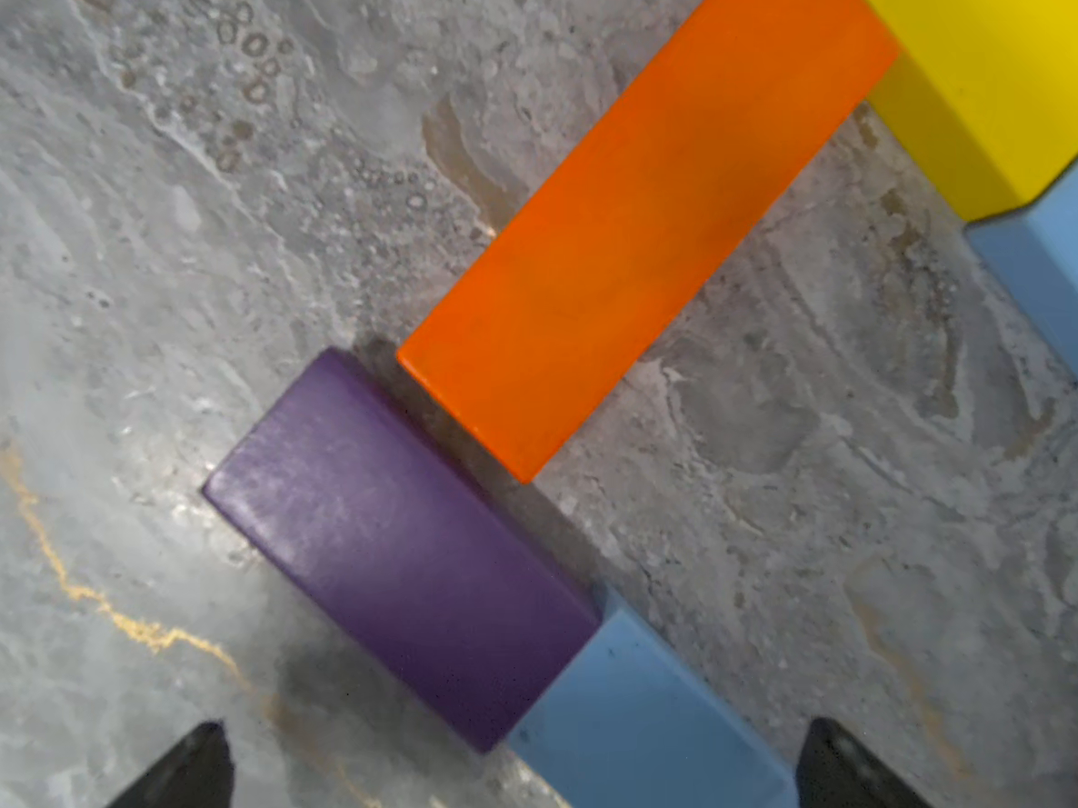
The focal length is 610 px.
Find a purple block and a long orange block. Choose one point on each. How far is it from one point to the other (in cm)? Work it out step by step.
Purple block: at (404, 548), depth ~ 9.6 cm
Long orange block: at (639, 188), depth ~ 9.7 cm
Gap across the image ~ 6.5 cm
Depth gap = 9.7 - 9.6 = 0.1 cm
Distance = sqrt(gap across the image**2 + depth gap**2) = sqrt(6.5**2 + 0.1**2) = 6.5 cm
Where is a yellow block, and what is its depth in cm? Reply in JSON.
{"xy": [990, 38], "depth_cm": 9.9}
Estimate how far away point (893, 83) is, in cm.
10.5
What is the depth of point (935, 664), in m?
0.121
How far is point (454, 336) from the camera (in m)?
0.096
